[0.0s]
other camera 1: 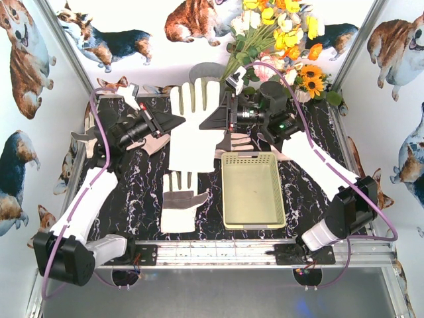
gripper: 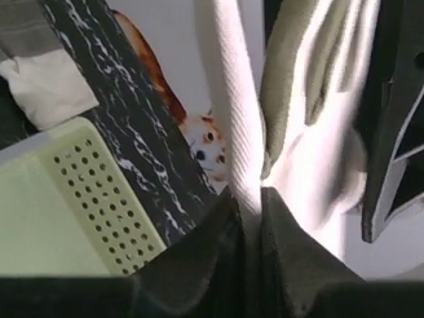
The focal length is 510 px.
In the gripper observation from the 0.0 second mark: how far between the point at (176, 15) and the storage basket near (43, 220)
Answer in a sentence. The direct distance between the point at (176, 15) and the storage basket near (43, 220) works out to 46.6 cm.
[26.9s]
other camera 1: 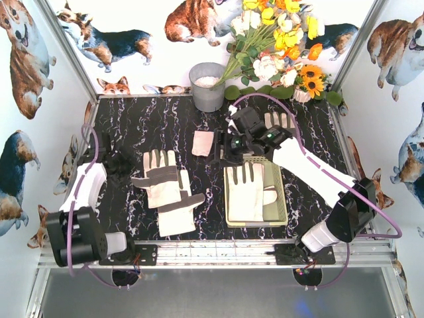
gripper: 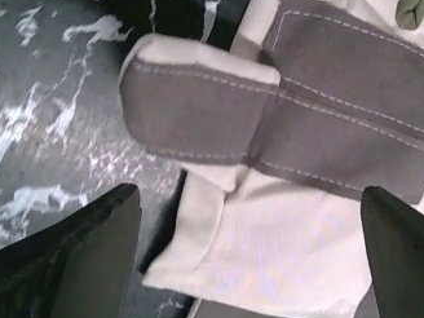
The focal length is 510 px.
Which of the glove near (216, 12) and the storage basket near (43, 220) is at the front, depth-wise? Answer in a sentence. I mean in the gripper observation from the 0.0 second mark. Of the glove near (216, 12) and the storage basket near (43, 220), the one in front from the camera's view is the glove.
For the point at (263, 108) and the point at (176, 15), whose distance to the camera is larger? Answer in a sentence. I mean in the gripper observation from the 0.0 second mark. In terms of distance to the camera, between the point at (263, 108) and the point at (176, 15) the larger belongs to the point at (176, 15).
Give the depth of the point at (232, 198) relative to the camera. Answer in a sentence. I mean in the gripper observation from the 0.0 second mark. The camera is separated from the point at (232, 198) by 12.8 cm.
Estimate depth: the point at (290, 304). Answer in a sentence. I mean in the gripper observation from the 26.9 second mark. Measured from the camera, the point at (290, 304) is 27.6 cm away.
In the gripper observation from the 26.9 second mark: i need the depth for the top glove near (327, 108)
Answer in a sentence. The top glove near (327, 108) is at a depth of 21.6 cm.
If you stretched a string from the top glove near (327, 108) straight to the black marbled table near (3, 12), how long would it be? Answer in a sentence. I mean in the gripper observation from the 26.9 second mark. The black marbled table near (3, 12) lies at a distance from the top glove near (327, 108) of about 13.0 cm.
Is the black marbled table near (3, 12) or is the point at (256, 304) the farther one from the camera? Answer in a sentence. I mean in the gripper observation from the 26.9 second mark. Given the black marbled table near (3, 12) and the point at (256, 304), the farther one from the lens is the point at (256, 304).
